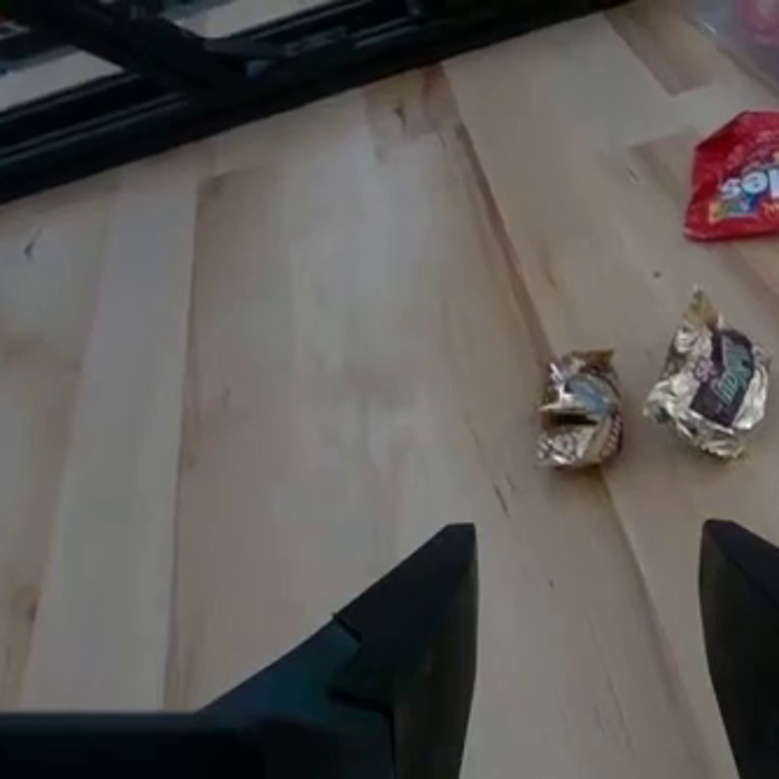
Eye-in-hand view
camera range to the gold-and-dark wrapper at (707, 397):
217 mm
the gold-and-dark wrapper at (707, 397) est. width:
31 mm
